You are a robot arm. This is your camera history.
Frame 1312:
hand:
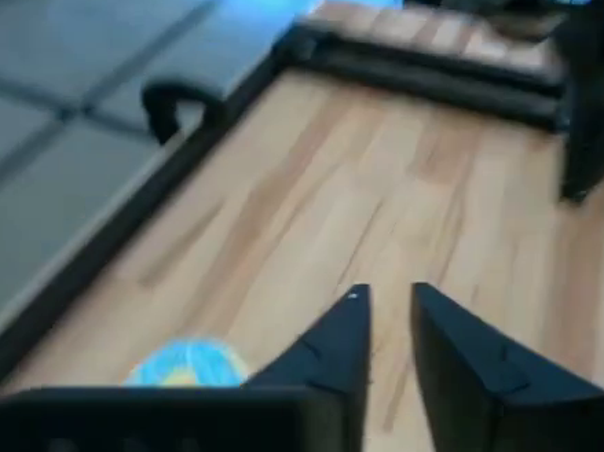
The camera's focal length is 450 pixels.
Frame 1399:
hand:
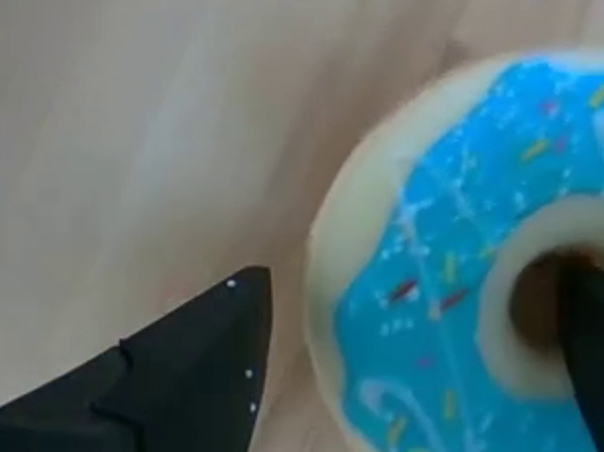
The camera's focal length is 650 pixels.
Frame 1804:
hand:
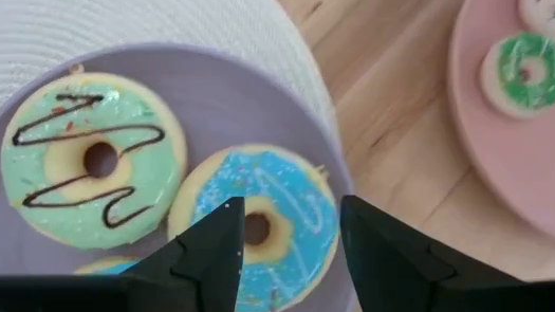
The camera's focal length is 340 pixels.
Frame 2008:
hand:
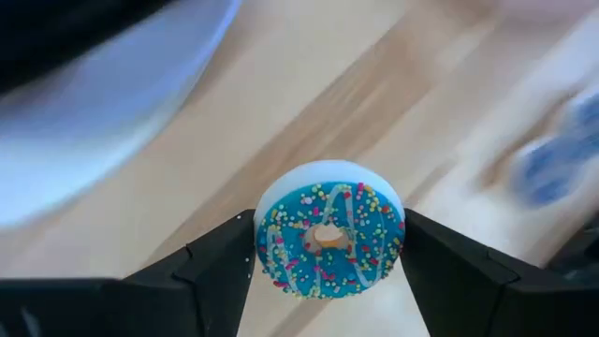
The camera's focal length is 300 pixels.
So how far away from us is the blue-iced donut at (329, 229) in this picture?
0.093 m
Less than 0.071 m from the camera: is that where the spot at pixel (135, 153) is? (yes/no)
no
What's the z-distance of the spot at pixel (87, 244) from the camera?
0.154 m
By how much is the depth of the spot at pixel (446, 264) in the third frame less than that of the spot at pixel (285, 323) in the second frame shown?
0.057 m
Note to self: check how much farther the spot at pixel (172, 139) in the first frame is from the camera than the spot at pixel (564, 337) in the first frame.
0.167 m
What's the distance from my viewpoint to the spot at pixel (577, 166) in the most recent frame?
0.215 m
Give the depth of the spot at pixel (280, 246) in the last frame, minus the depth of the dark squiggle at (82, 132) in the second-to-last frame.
-0.059 m
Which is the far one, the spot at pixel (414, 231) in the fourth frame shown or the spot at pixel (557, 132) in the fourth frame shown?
the spot at pixel (557, 132) in the fourth frame shown
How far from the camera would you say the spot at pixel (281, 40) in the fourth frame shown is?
0.159 m
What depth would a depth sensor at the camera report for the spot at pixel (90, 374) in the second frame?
0.071 m
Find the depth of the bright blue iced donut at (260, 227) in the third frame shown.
0.171 m
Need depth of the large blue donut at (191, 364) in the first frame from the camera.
0.277 m
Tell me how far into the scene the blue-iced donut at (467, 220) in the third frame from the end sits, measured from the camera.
0.088 m
